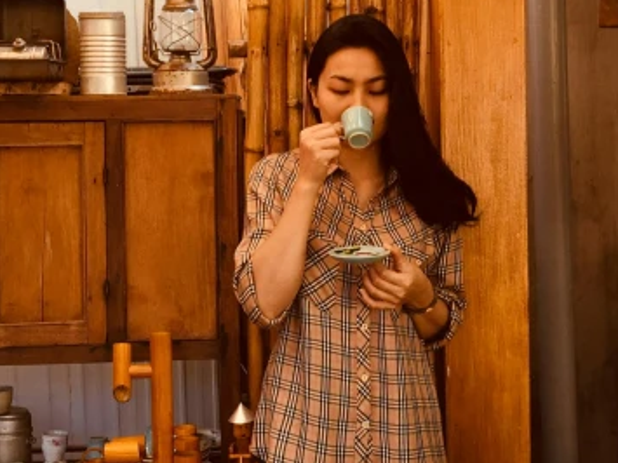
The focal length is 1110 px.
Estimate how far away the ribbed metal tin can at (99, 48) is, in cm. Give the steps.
Edge pixels: (102, 12), (103, 94)
Actual size: about 24.9 cm
Size in the image = sqrt((103 - 102)^2 + (94 - 12)^2) = 82 px
Distance from the camera = focal length * actual size / size in the image = 1110 * 24.9 / 82 = 337.1 cm
